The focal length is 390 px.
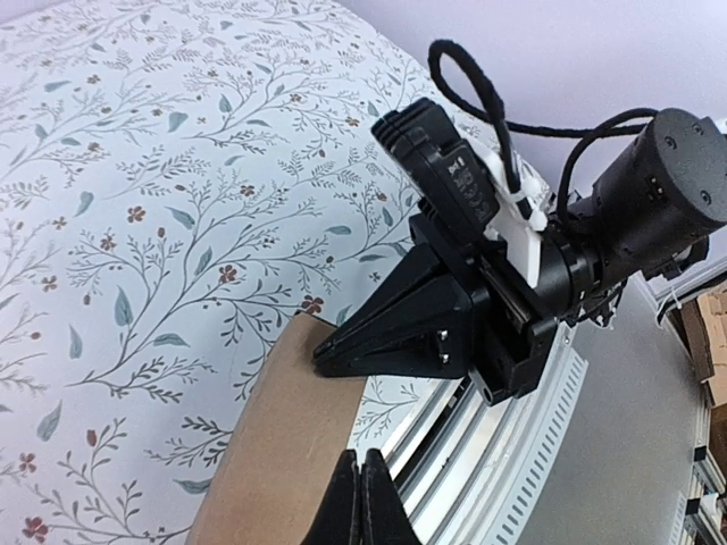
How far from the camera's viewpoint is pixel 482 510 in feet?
0.927

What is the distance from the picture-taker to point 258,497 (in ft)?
0.506

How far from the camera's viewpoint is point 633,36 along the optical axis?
417 millimetres

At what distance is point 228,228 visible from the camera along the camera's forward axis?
31.7 cm

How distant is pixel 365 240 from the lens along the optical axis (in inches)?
14.66

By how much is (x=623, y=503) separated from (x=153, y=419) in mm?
526

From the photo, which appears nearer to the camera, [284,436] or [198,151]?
[284,436]

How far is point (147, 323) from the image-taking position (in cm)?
25.2

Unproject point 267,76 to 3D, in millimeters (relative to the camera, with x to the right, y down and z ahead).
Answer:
(-115, -237, 433)

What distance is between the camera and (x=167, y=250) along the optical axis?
285mm

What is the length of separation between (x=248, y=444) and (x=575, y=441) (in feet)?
1.222

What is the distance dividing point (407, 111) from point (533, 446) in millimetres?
353

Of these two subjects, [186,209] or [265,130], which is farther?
[265,130]

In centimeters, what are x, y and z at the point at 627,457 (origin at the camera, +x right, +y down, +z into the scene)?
(35.4, 25.1, 38.5)

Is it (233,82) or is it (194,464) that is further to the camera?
(233,82)

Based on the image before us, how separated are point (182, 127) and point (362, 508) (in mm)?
379

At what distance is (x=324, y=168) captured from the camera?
0.395 meters
